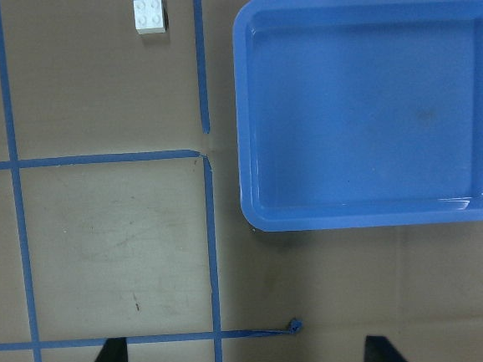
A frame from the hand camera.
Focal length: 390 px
<question>wrist cam: the white block above or below the jaws' center line, how far</question>
<answer>A correction of 9.0 inches up.</answer>
<question>Which way, and how far, should the hand shift sideways to be centered on the white block?</question>
<answer>Best guess: 3.5 inches left.</answer>
<question>If the hand keeps moving straight where it points, how far until the fingertips are level with the white block?</question>
<answer>12.4 inches or so.</answer>
